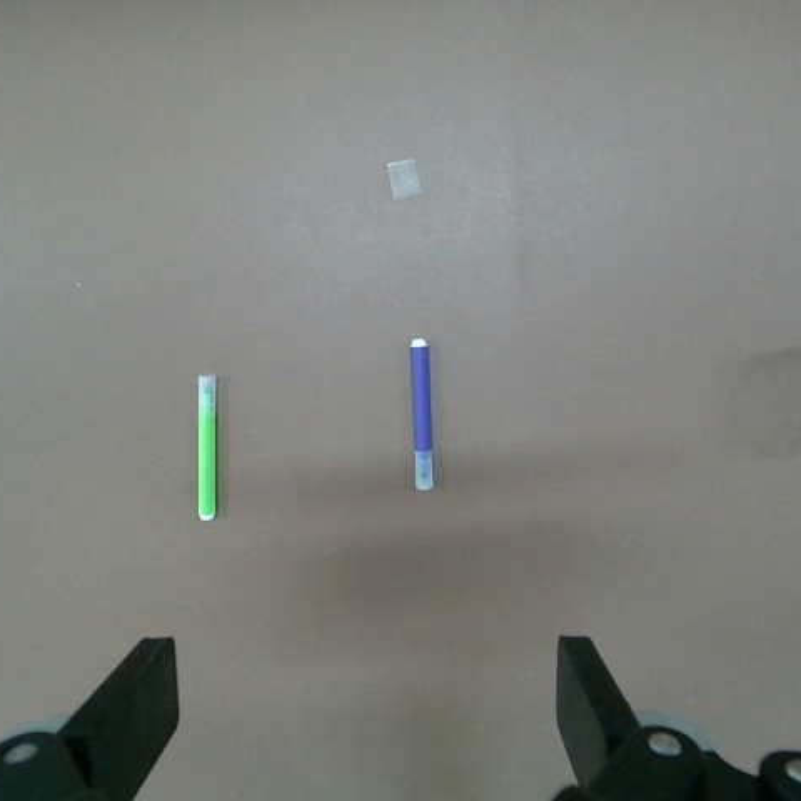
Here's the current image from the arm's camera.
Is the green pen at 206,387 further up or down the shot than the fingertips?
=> up
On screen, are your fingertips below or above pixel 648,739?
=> above
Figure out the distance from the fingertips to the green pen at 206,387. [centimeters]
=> around 44.9 cm
